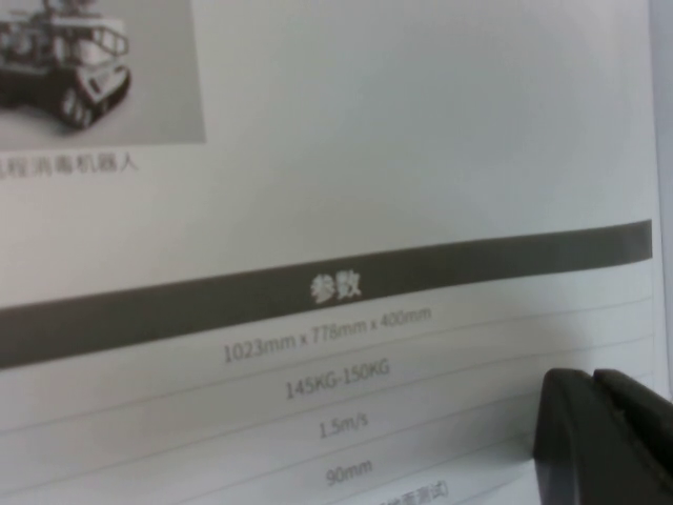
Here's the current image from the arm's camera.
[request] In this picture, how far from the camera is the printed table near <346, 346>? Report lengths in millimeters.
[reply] 115mm
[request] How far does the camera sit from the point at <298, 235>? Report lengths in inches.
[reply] 4.4in
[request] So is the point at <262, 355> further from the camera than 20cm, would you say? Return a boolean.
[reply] false
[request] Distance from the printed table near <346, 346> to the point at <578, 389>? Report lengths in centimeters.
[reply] 3.9cm
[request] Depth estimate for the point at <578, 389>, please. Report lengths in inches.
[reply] 4.0in
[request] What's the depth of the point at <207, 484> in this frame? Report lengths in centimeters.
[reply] 10.4cm
